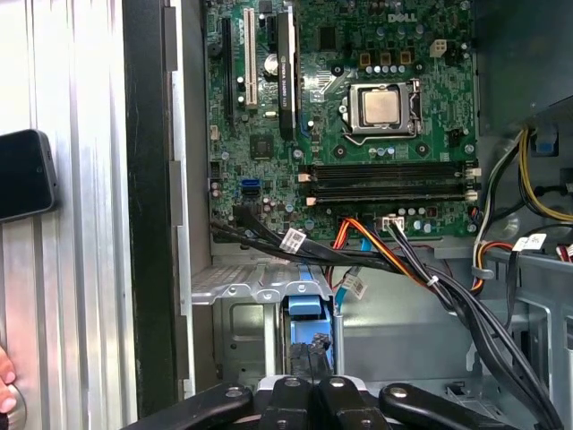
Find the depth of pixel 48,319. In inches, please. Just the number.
13.4

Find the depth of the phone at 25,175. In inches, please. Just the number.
12.9

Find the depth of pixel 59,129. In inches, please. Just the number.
13.4

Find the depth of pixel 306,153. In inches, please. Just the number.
12.7

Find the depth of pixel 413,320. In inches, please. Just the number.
13.5

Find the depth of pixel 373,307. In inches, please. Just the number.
13.5

